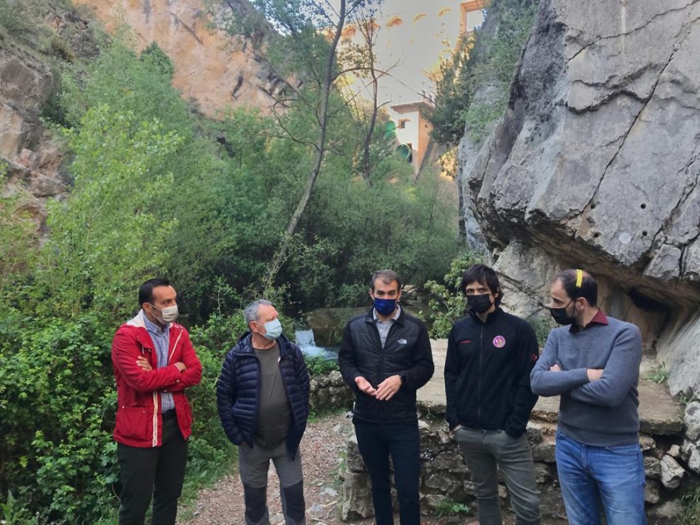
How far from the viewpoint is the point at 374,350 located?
315cm

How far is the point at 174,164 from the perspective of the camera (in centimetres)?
1295

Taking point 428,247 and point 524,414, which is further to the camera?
point 428,247

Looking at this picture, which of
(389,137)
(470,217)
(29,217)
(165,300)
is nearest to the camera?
(165,300)

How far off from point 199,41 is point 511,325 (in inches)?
1316

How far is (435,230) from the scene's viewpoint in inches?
688

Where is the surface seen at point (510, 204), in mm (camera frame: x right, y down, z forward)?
(2132, -769, 6586)

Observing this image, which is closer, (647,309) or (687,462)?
(687,462)

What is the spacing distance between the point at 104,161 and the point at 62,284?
1933mm

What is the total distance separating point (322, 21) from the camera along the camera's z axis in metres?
15.4

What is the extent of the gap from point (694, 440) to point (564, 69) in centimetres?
451

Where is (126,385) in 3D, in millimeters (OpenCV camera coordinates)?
(-1372, 754, 3041)

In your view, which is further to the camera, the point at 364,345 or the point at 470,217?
the point at 470,217

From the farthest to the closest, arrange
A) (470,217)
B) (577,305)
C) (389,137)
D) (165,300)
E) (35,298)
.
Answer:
(389,137) → (470,217) → (35,298) → (165,300) → (577,305)

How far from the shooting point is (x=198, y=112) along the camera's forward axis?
96.1ft

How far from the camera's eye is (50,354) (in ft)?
14.6

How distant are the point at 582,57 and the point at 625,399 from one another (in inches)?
194

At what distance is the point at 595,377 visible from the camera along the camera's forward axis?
7.98 ft

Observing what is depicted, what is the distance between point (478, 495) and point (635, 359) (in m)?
1.27

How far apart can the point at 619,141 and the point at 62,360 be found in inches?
244

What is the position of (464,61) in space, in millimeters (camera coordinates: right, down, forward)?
(3897, -6865, 16922)

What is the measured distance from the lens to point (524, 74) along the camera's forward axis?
283 inches

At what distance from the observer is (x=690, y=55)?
5.44m
